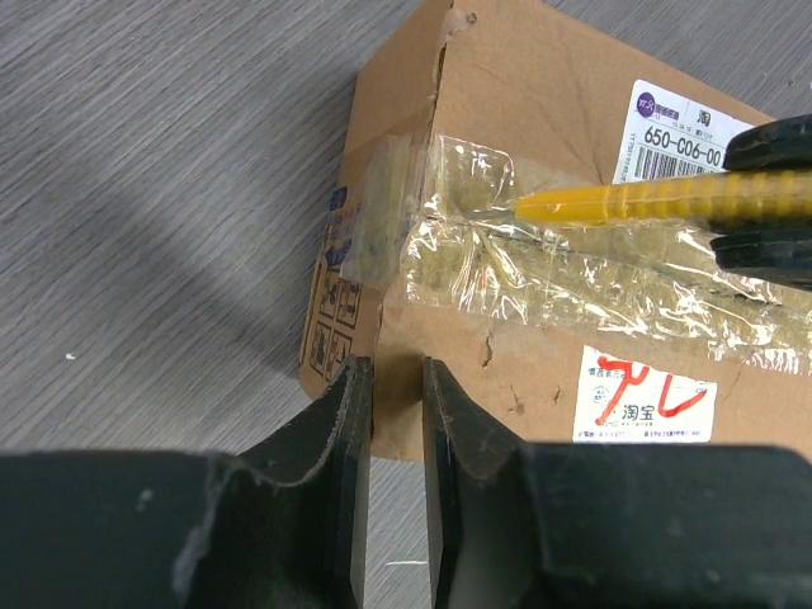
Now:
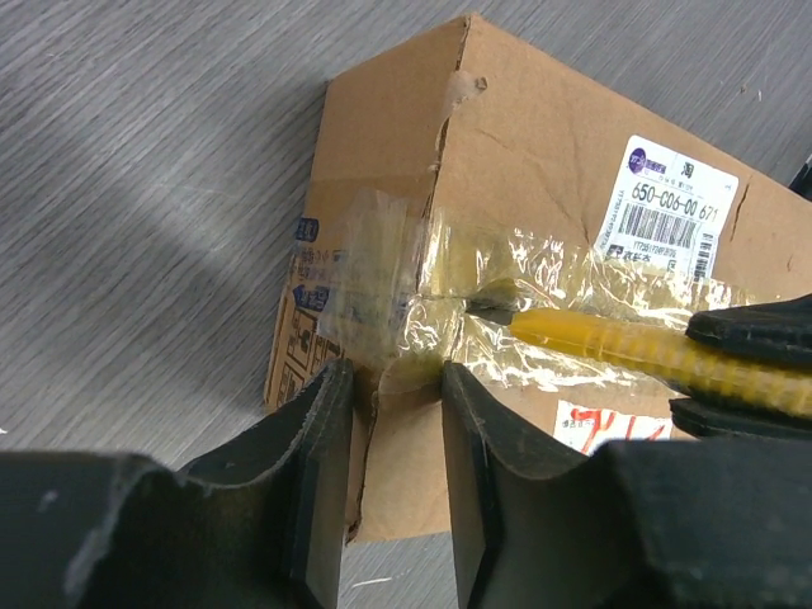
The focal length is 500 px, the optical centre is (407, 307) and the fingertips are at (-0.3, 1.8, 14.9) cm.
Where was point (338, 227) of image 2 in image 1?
[361, 184]
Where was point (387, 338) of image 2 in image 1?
[393, 257]
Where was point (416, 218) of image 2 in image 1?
[418, 145]
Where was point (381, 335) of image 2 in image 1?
[389, 256]
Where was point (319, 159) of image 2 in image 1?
[350, 134]
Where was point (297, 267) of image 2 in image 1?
[330, 233]
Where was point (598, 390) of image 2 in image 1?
[628, 340]
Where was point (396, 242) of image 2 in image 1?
[402, 172]
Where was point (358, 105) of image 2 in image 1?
[379, 76]
